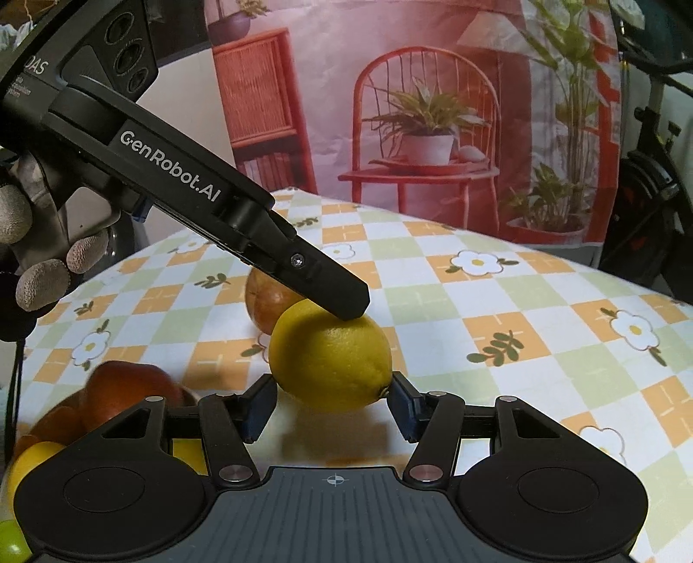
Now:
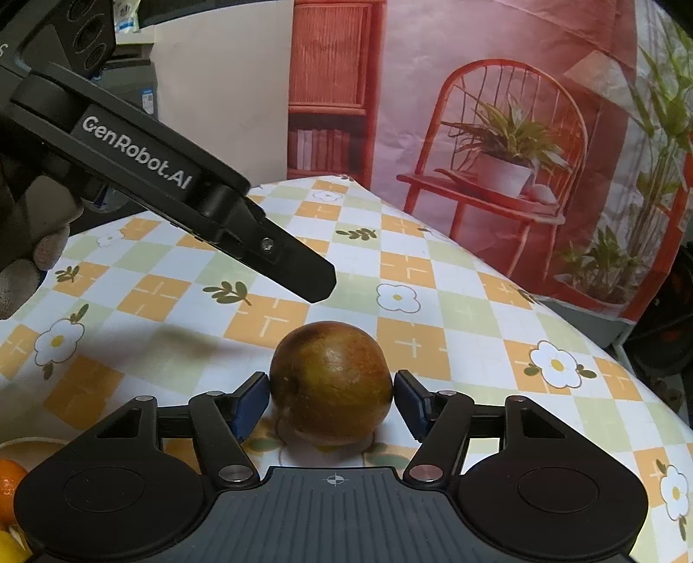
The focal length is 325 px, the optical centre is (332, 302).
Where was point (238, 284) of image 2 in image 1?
[219, 275]
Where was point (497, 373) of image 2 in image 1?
[421, 276]
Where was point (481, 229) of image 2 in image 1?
[425, 202]
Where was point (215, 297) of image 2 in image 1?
[204, 288]
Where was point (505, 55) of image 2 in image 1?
[400, 43]
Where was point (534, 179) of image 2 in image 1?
[458, 143]
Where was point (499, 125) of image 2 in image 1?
[412, 107]
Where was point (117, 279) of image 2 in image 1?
[127, 298]
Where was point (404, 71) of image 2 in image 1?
[318, 86]
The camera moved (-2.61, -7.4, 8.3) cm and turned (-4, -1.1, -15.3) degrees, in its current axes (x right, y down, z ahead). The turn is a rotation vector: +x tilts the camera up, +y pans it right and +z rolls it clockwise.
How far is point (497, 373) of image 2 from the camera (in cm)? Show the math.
In image 1: (421, 276)
Lens distortion: too large to triangulate
Depth ≈ 21.6 cm
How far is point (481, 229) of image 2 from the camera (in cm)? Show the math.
In image 1: (425, 202)
Lens distortion: too large to triangulate
Depth ≈ 74.3 cm
